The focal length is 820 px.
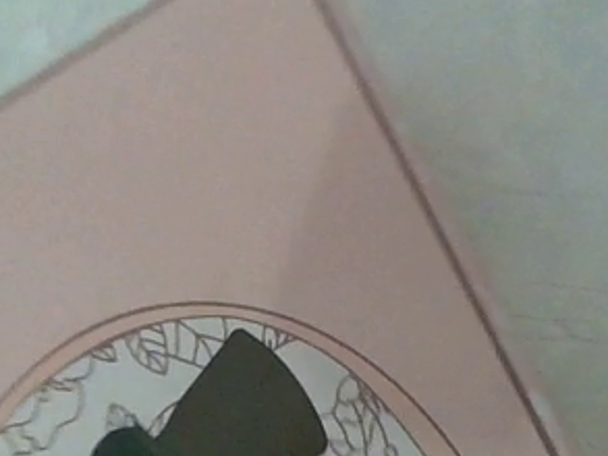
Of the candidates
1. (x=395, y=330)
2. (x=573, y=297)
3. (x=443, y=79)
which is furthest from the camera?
(x=443, y=79)

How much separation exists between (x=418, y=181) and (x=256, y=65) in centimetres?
4.2

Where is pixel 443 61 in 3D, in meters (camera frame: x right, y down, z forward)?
(0.041, -0.049, 0.242)

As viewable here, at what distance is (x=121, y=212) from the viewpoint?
0.17 metres

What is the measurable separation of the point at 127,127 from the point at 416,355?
7.7cm

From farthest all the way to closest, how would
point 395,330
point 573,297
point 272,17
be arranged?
point 573,297, point 272,17, point 395,330

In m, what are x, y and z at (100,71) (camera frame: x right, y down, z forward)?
(-0.044, -0.034, 0.177)

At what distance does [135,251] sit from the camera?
165mm

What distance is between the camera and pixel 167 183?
0.17 m

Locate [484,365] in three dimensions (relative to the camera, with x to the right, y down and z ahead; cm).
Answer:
(3.1, 2.4, 13.9)

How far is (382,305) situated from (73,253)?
6.7cm

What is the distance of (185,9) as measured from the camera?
0.17m

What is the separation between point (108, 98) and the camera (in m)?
0.17

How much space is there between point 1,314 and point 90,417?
1.24 inches

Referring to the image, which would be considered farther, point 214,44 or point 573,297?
point 573,297

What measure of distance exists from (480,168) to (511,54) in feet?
0.11

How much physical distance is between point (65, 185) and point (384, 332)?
7.6 centimetres

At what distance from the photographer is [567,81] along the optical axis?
22.9 centimetres

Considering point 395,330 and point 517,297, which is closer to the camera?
point 395,330

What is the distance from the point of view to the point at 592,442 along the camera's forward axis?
0.21 m

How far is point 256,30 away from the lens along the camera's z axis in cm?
16.7

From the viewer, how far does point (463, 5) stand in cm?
24.3

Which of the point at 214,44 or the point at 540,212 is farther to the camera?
the point at 540,212
